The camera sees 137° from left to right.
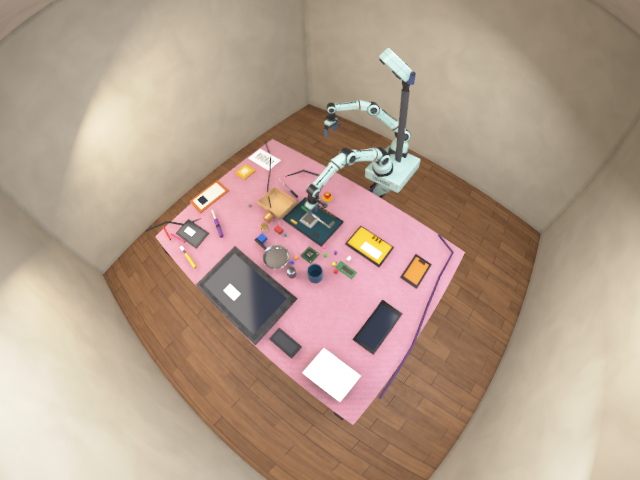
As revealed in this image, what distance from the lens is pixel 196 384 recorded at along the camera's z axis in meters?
1.919

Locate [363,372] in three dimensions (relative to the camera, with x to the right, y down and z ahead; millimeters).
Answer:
(236, 720, 1314)

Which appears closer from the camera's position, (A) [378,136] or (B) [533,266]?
(B) [533,266]

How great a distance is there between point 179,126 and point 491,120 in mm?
3316

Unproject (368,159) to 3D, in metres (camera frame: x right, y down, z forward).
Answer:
(0.312, -0.517, 1.642)

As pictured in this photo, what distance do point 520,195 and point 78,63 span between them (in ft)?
15.131

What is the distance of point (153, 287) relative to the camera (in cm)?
237.9

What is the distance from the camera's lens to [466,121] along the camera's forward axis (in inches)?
96.35

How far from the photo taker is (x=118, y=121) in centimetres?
178.2

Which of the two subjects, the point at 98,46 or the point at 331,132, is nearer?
the point at 98,46

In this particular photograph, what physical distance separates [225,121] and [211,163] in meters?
0.563

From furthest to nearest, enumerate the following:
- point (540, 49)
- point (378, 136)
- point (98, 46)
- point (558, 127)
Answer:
1. point (378, 136)
2. point (558, 127)
3. point (540, 49)
4. point (98, 46)

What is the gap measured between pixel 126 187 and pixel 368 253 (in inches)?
97.70

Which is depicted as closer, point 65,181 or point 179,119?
point 65,181

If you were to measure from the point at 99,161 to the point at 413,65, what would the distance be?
132.16 inches

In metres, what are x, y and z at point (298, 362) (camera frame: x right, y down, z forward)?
(-0.118, 0.670, 1.351)

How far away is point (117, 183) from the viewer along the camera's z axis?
2.122m

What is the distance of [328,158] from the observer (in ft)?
10.546

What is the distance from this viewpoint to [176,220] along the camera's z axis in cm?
184.9

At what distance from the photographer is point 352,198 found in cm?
190.6

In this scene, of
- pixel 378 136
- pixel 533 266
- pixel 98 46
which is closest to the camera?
pixel 98 46

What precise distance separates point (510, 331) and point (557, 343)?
83.2cm

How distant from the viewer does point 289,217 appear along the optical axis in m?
1.819
